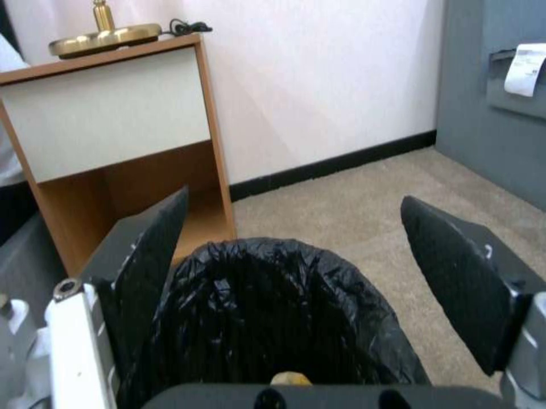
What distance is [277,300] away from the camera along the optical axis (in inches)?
12.39

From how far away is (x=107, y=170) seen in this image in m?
0.854

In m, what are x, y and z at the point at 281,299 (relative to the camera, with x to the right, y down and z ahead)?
(0.010, 0.081, 0.313)

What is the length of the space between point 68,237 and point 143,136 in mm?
266

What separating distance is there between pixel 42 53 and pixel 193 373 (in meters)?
0.828

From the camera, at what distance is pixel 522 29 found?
29.49 inches

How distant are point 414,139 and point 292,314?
980mm

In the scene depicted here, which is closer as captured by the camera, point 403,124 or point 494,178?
point 494,178

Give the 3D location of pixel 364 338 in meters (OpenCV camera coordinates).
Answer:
(0.071, 0.078, 0.212)

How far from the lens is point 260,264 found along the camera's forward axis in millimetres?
312

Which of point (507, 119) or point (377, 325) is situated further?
point (507, 119)

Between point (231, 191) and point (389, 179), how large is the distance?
560 millimetres

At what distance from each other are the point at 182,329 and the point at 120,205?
2.418ft

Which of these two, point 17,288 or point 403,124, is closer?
point 17,288

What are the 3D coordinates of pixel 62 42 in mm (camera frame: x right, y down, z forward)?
(-412, -237, 531)

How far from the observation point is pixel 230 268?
0.317 m

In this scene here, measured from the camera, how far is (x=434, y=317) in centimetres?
53.8

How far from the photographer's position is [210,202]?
878 mm

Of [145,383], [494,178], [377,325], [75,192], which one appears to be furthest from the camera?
[494,178]

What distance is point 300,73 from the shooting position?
0.917 meters

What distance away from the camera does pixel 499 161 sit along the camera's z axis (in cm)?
80.3

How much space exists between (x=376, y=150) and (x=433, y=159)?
0.673 feet

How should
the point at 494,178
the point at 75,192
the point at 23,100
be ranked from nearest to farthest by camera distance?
the point at 23,100, the point at 75,192, the point at 494,178
